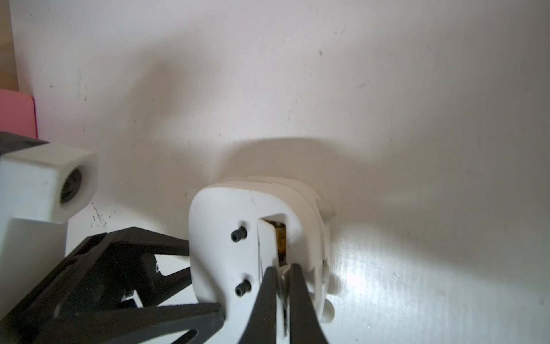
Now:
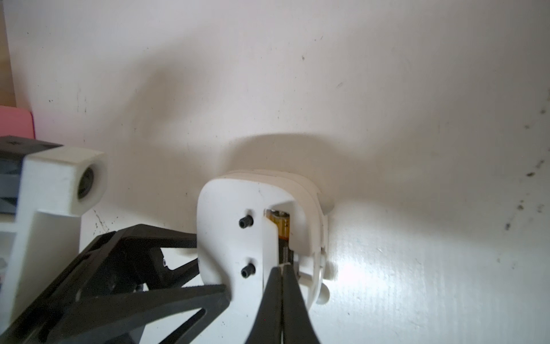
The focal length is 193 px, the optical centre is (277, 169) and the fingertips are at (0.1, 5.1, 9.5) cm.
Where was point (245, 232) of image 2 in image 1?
[238, 246]
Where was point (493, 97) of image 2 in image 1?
out of view
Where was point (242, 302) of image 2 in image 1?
[236, 323]
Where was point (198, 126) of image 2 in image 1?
[200, 122]
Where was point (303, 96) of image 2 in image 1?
[318, 96]
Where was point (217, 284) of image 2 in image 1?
[211, 302]
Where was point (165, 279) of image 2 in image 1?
[157, 285]
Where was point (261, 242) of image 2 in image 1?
[256, 256]
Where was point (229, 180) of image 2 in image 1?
[221, 188]
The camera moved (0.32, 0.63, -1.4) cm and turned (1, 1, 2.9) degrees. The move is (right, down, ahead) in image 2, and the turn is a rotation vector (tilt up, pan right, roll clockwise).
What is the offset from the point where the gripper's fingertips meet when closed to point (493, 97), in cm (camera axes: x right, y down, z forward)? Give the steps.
Match in image 1: out of view, so can't triangulate
Depth ~ 9.7 cm
Right of the camera ~ 10.9 cm
Down from the camera ~ -3.4 cm
From the fingertips = (right, down, depth) - fingertips = (10.9, -3.4, 9.7) - (0.1, 5.1, 9.5) = (10.8, -8.5, 0.2) cm
Is that point where the fingertips would close? no
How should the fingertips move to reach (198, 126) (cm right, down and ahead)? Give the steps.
Match in image 1: (200, 122)
Lens distortion: small
Corrected for the turn = (200, 122) rotated by (-1, -1, -2.9) degrees = (194, 129)
Shift in x = 194 - 198 = -4 px, too small to triangulate
Depth ~ 17.6 cm
Right of the camera ~ -7.3 cm
Down from the camera ~ -3.7 cm
From the fingertips = (right, down, depth) - fingertips = (-7.3, -3.7, 17.6) - (0.1, 5.1, 9.5) = (-7.4, -8.8, 8.1) cm
Is that point where the fingertips would close? no
